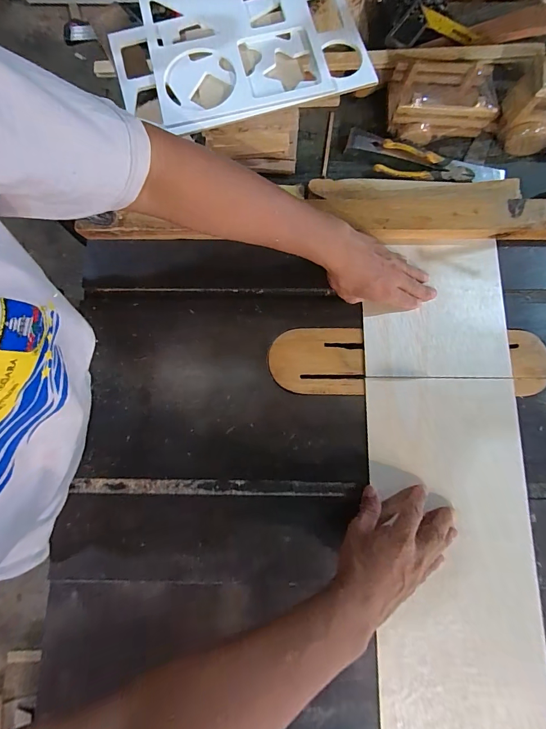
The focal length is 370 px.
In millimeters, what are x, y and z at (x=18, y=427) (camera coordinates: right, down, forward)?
(-203, 44, 305)

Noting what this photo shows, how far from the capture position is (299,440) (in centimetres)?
53.0

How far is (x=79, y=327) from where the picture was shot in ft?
1.188

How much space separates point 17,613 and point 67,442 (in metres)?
1.375

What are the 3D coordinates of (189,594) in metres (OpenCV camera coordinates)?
(-0.106, 0.277, 0.527)

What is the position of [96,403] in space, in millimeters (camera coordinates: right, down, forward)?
(-246, 44, 526)

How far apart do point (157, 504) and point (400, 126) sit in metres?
0.644

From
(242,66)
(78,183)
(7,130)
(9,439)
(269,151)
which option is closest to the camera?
(7,130)

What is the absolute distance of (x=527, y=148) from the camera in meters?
0.510

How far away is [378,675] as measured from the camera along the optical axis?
53.3 cm

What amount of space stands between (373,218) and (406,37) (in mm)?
321

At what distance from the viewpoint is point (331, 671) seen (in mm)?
401

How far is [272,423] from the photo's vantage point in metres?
0.531

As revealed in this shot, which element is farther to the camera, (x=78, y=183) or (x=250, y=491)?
(x=250, y=491)

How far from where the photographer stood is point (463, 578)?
53.2 cm

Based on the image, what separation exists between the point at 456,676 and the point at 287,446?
0.330 metres

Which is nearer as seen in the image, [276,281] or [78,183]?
[78,183]

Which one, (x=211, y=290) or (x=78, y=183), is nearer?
(x=78, y=183)

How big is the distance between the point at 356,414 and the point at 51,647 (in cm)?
45.6

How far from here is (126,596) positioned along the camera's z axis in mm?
527

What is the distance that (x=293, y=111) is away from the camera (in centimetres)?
40.6

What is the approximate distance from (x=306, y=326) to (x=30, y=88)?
0.404 m

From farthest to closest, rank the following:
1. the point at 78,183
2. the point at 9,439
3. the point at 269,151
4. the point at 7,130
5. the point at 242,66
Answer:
the point at 269,151
the point at 242,66
the point at 9,439
the point at 78,183
the point at 7,130
